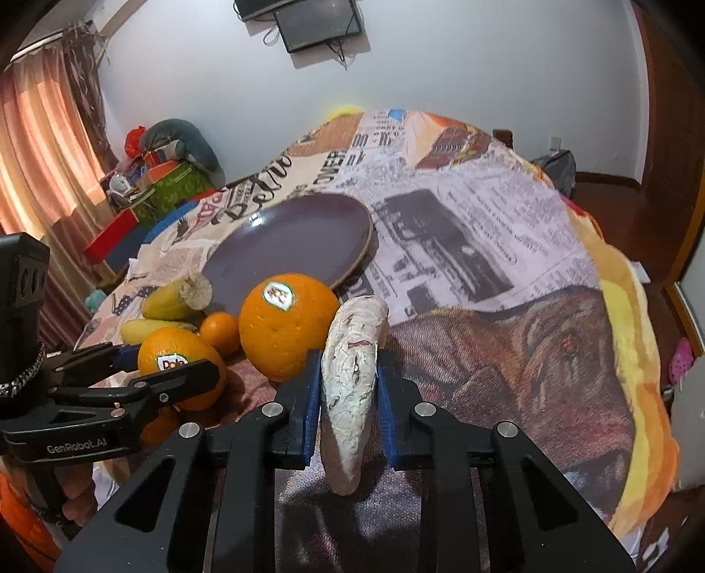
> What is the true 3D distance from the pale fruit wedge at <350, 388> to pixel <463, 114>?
156.8cm.
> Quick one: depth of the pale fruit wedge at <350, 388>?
9.7cm.
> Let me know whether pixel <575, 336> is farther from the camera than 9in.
No.
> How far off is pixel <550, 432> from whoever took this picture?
10.8cm.
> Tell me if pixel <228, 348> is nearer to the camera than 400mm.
Yes.
